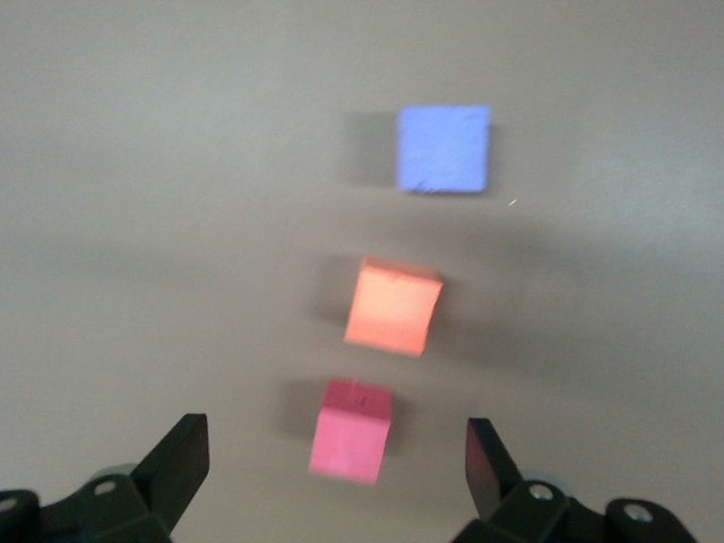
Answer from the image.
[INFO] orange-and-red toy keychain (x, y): not in view
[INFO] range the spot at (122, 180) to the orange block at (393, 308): 26.7 cm
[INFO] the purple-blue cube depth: 31.6 cm
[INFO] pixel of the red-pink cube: (352, 430)
